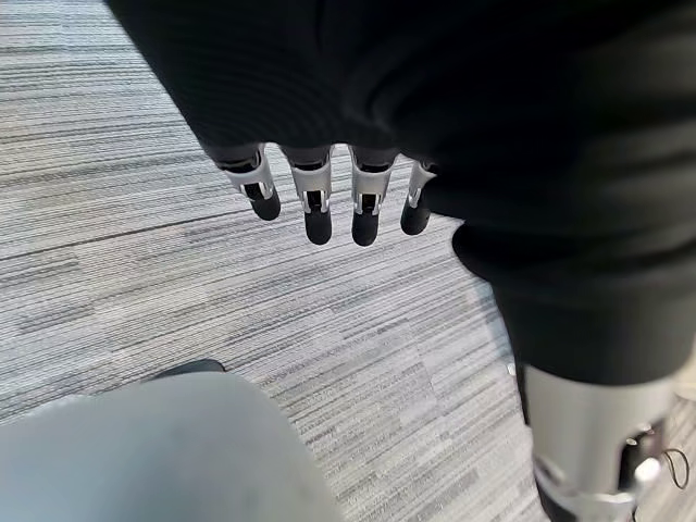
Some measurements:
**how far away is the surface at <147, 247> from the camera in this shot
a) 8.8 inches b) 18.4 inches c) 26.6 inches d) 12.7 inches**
b

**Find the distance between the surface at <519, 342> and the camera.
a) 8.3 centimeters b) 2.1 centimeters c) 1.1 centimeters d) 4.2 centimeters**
a

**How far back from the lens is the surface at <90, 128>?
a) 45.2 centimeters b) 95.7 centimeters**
a

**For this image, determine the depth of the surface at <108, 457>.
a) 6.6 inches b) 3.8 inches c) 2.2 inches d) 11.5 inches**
a

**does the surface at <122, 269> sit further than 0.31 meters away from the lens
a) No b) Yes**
b

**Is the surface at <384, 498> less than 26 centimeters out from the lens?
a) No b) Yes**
a

